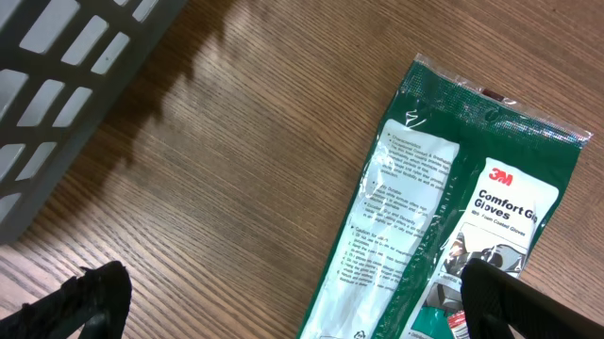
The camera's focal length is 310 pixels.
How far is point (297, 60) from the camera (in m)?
0.217
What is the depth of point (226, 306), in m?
0.226
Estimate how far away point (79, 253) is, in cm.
22.4
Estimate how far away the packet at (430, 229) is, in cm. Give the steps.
Physical size: about 12.7 cm
Endpoints: (354, 194), (520, 271)
Apparent size = sqrt((520 - 354)^2 + (271 - 194)^2) = 183 px
Distance = focal length * physical size / apparent size = 310 * 12.7 / 183 = 21.5 cm
